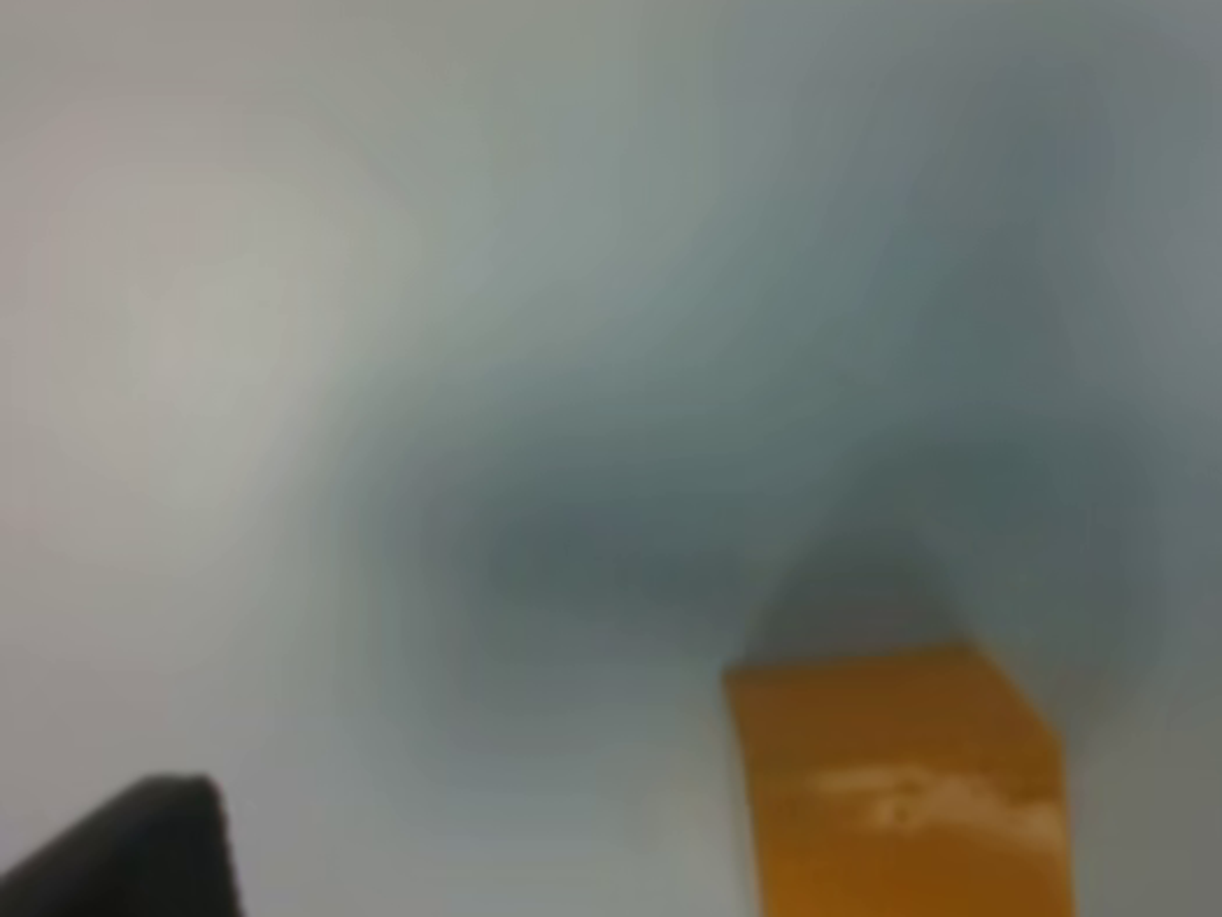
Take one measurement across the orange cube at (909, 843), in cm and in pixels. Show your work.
True size ≈ 3.9 cm
Endpoints: (757, 860), (1067, 827)
Size in the image = √((1067 − 757)² + (860 − 827)²) = 312 px
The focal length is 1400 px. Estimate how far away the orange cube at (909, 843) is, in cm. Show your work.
Depth = focal length × true size ÷ size in the image = 1400 × 3.9 ÷ 312 = 17.5 cm
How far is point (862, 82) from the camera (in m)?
0.20
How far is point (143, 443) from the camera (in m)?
0.20
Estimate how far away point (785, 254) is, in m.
0.20
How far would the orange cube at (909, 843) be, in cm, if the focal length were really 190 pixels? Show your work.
Depth = focal length × true size ÷ size in the image = 190 × 3.9 ÷ 312 = 2.4 cm
